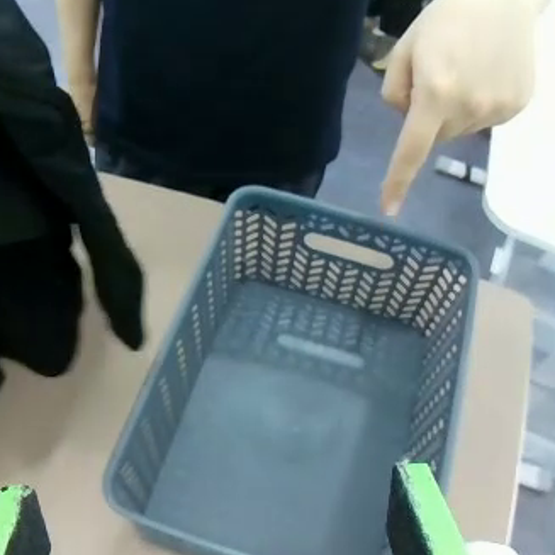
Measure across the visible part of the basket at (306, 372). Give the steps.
Real size: about 22.6 cm
Edge pixels: (165, 341), (452, 451)
Apparent size = sqrt((452 - 165)^2 + (451 - 341)^2) = 307 px
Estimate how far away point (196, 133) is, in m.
0.78
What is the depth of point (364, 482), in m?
0.53
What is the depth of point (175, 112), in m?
0.76
